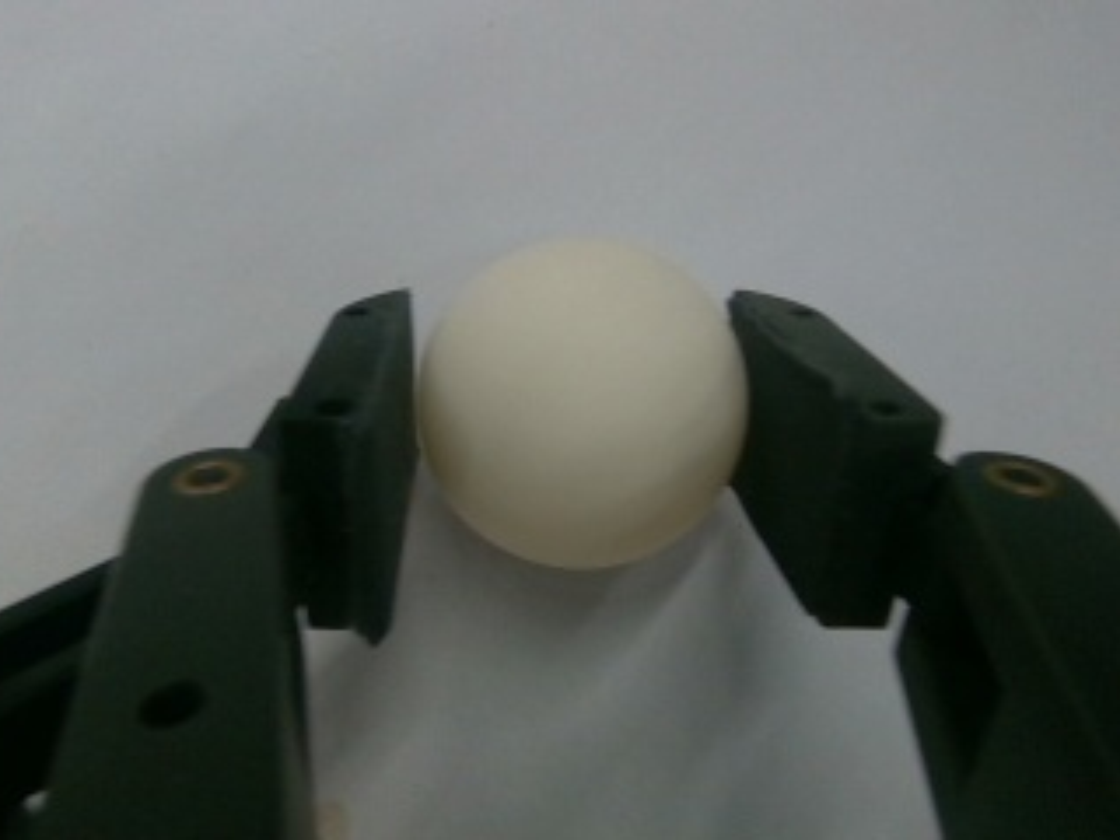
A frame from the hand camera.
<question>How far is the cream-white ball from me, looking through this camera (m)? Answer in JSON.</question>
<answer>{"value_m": 0.084}</answer>
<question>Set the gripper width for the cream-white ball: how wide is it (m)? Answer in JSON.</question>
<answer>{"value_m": 0.039}</answer>
